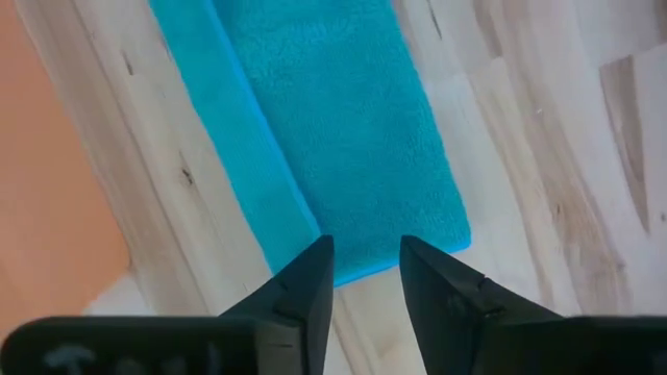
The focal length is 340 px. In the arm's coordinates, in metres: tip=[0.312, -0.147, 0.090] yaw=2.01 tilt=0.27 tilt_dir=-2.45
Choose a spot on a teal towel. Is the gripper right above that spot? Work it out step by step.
Teal towel: at (299, 74)
Spot straight below the gripper: (363, 203)
Error right in the picture ≈ -0.039 m
Error up in the picture ≈ 0.076 m
Picture right, in the arm's axes = (cos(yaw), sin(yaw)) = (cos(2.01), sin(2.01)) = (-0.425, 0.905)
Picture up, in the arm's axes = (-sin(yaw), cos(yaw)) = (-0.905, -0.425)
Move = error right · picture right + error up · picture up = -0.039 · (-0.425, 0.905) + 0.076 · (-0.905, -0.425) = (-0.052, -0.068) m
Target = tip + move = (0.312, -0.147) + (-0.052, -0.068) = (0.260, -0.215) m
Length of the move = √((-0.052)² + (-0.068)²) = 0.086 m
Lined up (within 0.02 m)? 0.086 ≥ 0.02, so no
